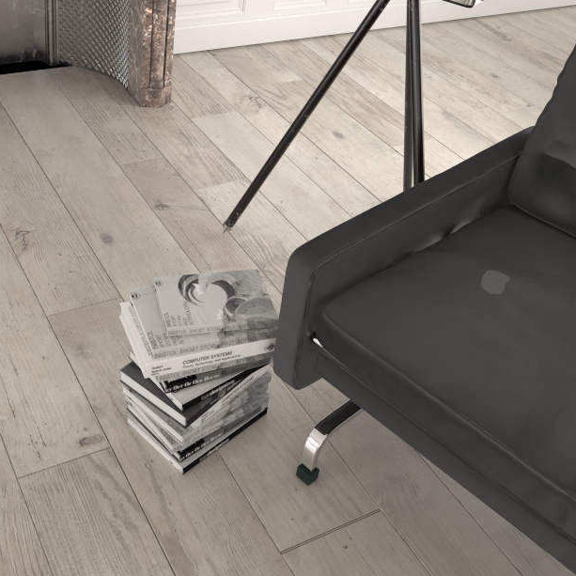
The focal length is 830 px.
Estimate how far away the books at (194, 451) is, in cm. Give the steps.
Edge pixels: (126, 416), (266, 411)
True size ≈ 33.5 cm
Apparent size = √((266 - 126)² + (416 - 411)²) = 140 px
Distance = focal length · true size / apparent size = 830 · 33.5 / 140 = 198.6 cm
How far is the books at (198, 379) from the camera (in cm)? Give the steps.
Edge pixels: (128, 354), (267, 363)
True size ≈ 31.5 cm
Apparent size = √((267 - 128)² + (363 - 354)²) = 139 px
Distance = focal length · true size / apparent size = 830 · 31.5 / 139 = 188.1 cm
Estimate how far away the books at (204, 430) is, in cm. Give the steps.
Edge pixels: (122, 393), (268, 399)
True size ≈ 34.4 cm
Apparent size = √((268 - 122)² + (399 - 393)²) = 146 px
Distance = focal length · true size / apparent size = 830 · 34.4 / 146 = 195.6 cm
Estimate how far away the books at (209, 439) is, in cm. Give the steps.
Edge pixels: (126, 417), (267, 411)
True size ≈ 33.5 cm
Apparent size = √((267 - 126)² + (417 - 411)²) = 141 px
Distance = focal length · true size / apparent size = 830 · 33.5 / 141 = 197.2 cm
